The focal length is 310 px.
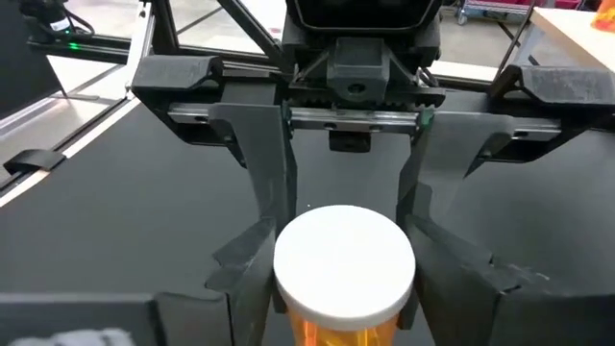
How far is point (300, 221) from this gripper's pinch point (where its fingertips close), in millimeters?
14

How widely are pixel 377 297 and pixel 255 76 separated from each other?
0.094 m

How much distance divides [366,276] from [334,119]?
0.071 m

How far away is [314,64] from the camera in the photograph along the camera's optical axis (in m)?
0.128

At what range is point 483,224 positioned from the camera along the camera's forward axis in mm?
306

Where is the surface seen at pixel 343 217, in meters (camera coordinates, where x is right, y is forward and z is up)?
(0.012, 0.110, -0.015)

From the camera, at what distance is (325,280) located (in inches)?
3.58

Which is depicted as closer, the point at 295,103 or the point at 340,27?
the point at 340,27

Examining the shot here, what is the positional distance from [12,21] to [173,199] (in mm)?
2230

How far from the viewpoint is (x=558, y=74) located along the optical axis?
11.0 centimetres

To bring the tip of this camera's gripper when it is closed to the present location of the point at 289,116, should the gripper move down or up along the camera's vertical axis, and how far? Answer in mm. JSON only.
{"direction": "up", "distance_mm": 43}

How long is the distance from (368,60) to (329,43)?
0.058 feet

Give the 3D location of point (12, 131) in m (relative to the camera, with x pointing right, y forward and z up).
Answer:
(-1.719, 1.785, 0.249)

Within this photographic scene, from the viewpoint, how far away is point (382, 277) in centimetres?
9.0

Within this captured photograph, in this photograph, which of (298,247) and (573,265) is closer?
(298,247)

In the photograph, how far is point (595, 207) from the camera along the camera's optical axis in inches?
12.91

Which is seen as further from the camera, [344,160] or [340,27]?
[344,160]

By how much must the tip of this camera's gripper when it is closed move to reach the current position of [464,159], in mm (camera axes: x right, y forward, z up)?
(46, 4, 24)

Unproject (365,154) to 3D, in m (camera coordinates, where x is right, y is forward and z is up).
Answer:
(0.069, 0.379, 0.024)

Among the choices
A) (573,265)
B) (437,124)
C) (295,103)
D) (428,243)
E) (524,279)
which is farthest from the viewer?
(573,265)

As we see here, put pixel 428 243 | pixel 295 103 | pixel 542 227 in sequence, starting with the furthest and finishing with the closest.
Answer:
pixel 542 227
pixel 295 103
pixel 428 243

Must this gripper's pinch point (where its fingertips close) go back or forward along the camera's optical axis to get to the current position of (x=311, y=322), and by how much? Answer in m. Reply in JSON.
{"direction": "back", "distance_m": 0.022}

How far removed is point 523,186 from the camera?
348 millimetres

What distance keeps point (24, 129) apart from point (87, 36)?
1755 millimetres

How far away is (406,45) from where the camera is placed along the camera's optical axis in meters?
0.119

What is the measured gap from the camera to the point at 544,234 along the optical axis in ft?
0.979
